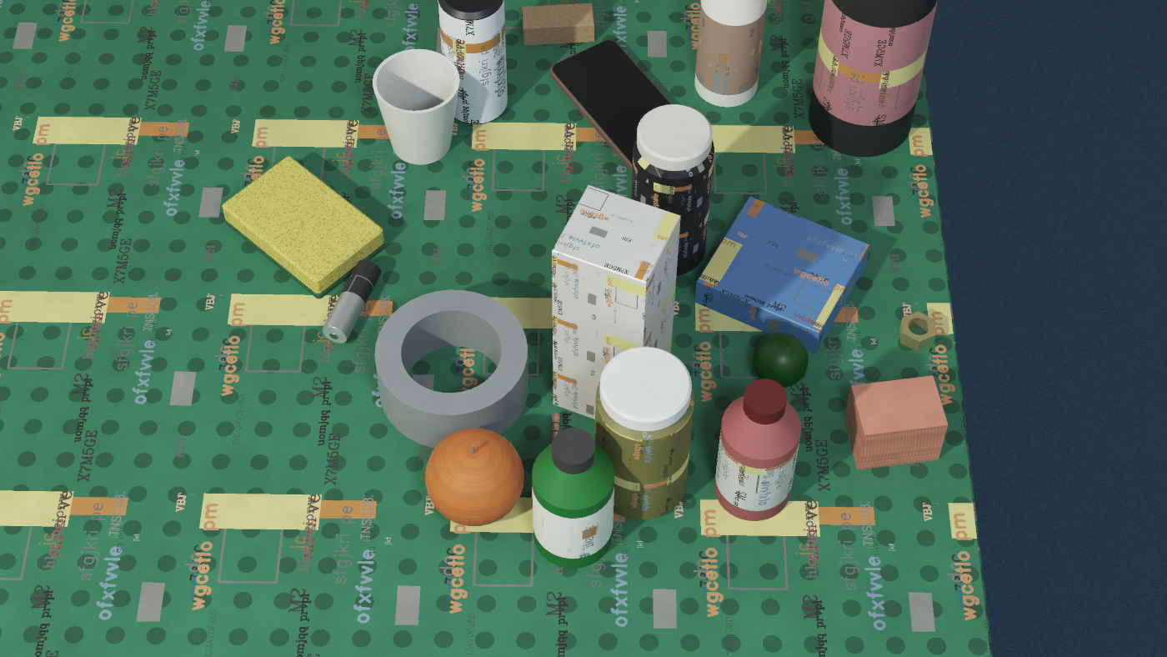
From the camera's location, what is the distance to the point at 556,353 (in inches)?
59.57

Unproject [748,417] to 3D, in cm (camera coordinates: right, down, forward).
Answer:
(11.6, 6.2, 143.4)

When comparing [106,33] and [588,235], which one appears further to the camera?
[106,33]

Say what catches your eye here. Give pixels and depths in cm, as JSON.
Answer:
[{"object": "bottle", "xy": [757, 453], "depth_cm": 144.2}]

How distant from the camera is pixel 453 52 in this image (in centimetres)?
166.7

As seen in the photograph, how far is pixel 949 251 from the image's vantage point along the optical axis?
264.2 cm

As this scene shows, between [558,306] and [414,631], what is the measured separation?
254 millimetres

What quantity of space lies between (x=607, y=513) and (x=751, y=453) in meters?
0.111

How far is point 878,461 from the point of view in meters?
1.534

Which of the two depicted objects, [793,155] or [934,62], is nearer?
[793,155]

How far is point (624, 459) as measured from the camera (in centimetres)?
144.4

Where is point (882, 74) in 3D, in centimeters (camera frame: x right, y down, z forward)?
(24.0, -20.3, 163.6)

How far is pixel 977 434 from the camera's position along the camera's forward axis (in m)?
2.478

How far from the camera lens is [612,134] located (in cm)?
172.1

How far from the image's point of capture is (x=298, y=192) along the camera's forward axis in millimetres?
1661

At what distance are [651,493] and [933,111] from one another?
1.435 metres

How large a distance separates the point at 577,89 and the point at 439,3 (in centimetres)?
16.6

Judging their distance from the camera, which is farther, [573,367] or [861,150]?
[861,150]
